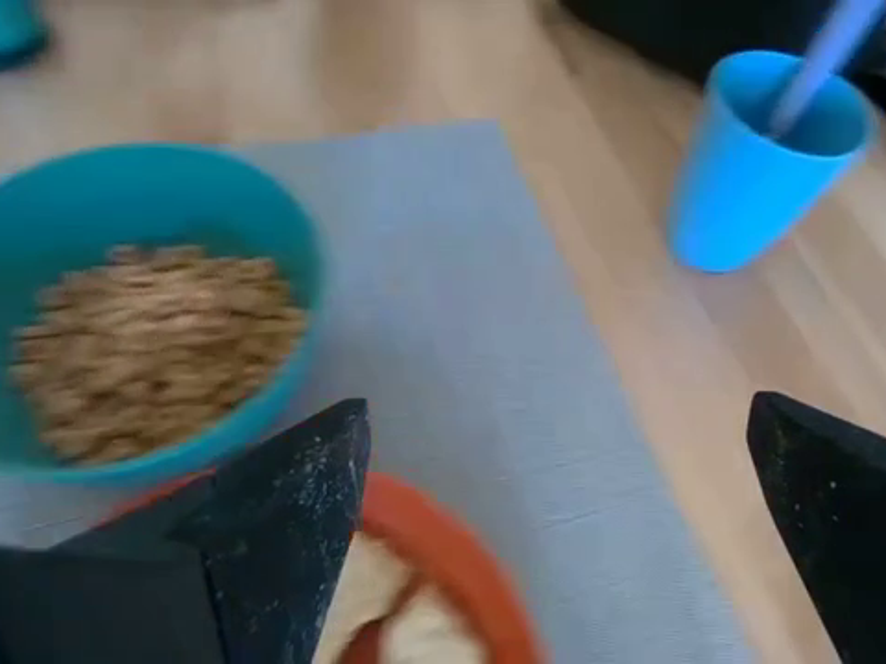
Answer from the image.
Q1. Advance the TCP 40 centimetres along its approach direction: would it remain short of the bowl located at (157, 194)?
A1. No

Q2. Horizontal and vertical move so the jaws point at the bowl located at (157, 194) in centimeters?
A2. Left by 16.9 centimetres, then up by 1.7 centimetres

